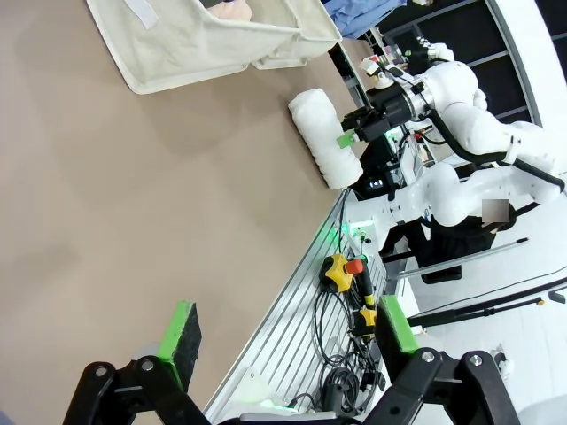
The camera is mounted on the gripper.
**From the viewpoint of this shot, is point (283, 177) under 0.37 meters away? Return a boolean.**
False

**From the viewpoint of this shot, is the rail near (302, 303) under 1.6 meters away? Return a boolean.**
True

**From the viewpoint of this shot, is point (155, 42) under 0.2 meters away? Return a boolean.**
False

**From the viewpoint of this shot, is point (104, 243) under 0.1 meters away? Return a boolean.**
False

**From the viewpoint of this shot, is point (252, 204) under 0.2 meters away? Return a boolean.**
False

